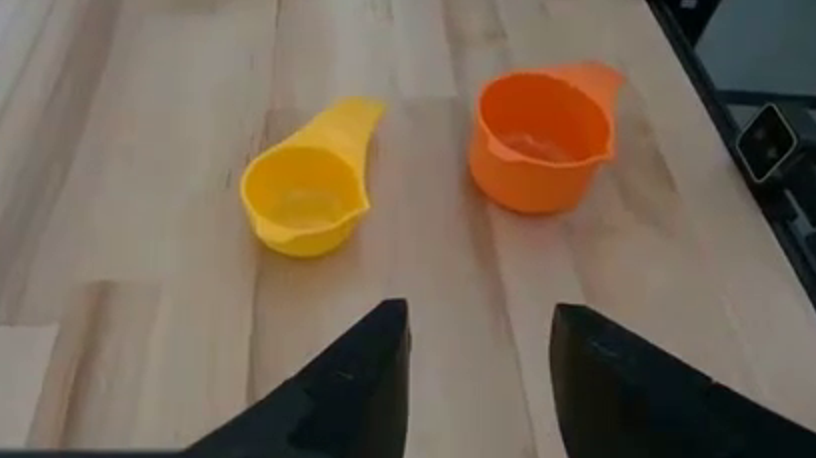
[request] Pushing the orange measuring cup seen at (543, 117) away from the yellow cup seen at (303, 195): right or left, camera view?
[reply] right
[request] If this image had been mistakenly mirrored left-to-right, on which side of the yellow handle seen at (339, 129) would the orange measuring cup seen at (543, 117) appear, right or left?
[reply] left
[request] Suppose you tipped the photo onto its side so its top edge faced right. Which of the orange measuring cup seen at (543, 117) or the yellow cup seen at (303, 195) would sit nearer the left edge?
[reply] the yellow cup
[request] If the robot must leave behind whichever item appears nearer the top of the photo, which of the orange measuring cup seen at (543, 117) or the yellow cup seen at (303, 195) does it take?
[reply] the yellow cup
